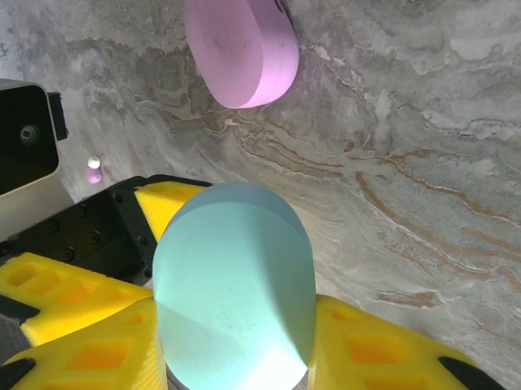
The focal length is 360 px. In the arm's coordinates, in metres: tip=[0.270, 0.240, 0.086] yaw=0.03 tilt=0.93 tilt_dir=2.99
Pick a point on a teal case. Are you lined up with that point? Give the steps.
Teal case: pixel (235, 303)
Going straight down, the gripper lands at: (235, 319)
Gap right in the picture ≈ 0.006 m
Gap up in the picture ≈ 0.011 m
Picture right, in the arm's axes = (cos(yaw), sin(yaw)) = (cos(0.03), sin(0.03)) = (1.000, 0.030)
Picture up, in the arm's axes = (-sin(yaw), cos(yaw)) = (-0.030, 1.000)
Move = gap right · picture right + gap up · picture up = 0.006 · (1.000, 0.030) + 0.011 · (-0.030, 1.000) = (0.006, 0.011) m
New position = tip + move = (0.270, 0.240) + (0.006, 0.011) = (0.276, 0.251) m
Length of the move = √(0.006² + 0.011²) = 0.013 m
Lined up (within 0.02 m)? 0.013 < 0.02, so yes
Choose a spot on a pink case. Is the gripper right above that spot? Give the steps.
Pink case: pixel (240, 40)
Going straight down, the gripper lands at: (235, 319)
Gap right in the picture ≈ -0.047 m
Gap up in the picture ≈ 0.074 m
Picture right, in the arm's axes = (cos(yaw), sin(yaw)) = (cos(0.03), sin(0.03)) = (1.000, 0.030)
Picture up, in the arm's axes = (-sin(yaw), cos(yaw)) = (-0.030, 1.000)
Move = gap right · picture right + gap up · picture up = -0.047 · (1.000, 0.030) + 0.074 · (-0.030, 1.000) = (-0.049, 0.073) m
New position = tip + move = (0.270, 0.240) + (-0.049, 0.073) = (0.221, 0.313) m
Length of the move = √((-0.049)² + 0.073²) = 0.088 m
Lined up (within 0.02 m)? 0.088 ≥ 0.02, so no
